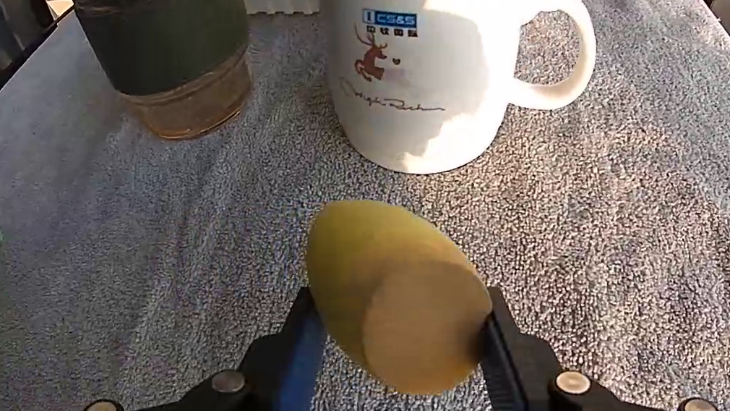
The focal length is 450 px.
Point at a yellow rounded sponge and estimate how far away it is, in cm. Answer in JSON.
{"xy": [398, 297], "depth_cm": 9.4}
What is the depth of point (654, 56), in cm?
27.1
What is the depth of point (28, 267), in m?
0.177
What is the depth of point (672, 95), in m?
0.244
